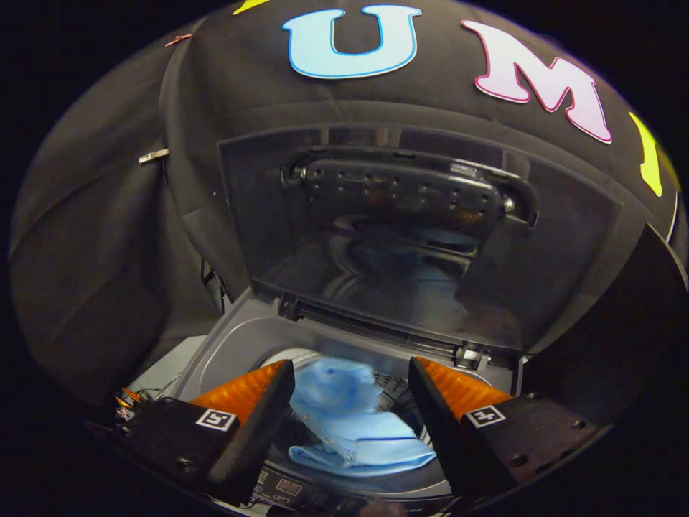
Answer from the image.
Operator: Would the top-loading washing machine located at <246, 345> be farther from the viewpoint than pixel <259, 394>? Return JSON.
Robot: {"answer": true}
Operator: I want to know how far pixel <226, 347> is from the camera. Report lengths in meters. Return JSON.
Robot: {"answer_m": 0.255}
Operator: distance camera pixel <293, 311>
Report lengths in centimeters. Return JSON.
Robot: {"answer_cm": 27.0}
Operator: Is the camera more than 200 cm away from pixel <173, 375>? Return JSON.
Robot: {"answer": false}
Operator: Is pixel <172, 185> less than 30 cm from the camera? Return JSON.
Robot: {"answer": false}
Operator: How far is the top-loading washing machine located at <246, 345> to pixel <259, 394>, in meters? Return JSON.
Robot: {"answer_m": 0.203}
